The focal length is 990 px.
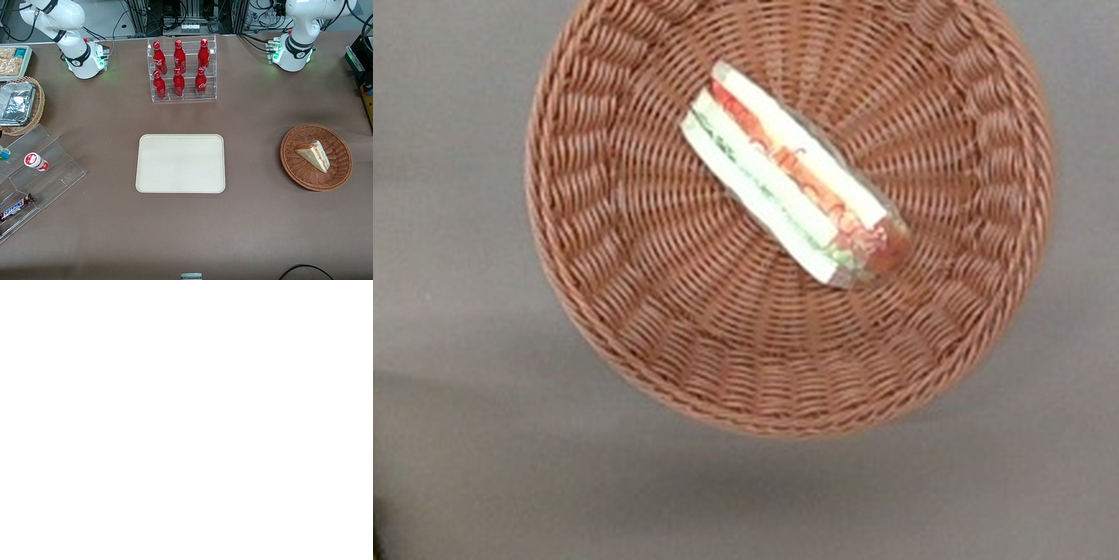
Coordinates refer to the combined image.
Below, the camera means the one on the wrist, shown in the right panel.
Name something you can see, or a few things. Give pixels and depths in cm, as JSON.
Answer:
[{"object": "sandwich", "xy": [796, 180], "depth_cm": 51.5}, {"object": "round reddish-brown wicker basket", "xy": [637, 218], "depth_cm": 61.7}]

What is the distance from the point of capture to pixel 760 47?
1.937 feet

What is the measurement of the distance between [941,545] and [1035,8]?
0.347 m

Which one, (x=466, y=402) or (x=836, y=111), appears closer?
(x=836, y=111)

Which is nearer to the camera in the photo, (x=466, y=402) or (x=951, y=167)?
(x=951, y=167)

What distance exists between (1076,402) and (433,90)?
0.442 meters

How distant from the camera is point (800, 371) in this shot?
0.613m

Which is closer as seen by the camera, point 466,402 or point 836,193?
point 836,193

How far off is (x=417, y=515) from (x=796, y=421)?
0.914 ft

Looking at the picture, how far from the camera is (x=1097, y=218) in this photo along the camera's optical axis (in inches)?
23.62

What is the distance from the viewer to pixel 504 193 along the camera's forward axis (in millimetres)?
633

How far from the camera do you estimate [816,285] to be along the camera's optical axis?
2.006 ft

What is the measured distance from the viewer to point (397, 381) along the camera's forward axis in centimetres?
66.4

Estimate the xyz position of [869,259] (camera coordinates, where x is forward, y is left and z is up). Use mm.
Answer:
(495, -63, 10)

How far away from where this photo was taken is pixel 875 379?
23.42 inches

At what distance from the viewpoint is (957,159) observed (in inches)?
23.12

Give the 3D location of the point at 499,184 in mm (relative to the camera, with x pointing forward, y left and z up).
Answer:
(632, 148, 56)

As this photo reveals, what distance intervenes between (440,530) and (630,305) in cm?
22.0
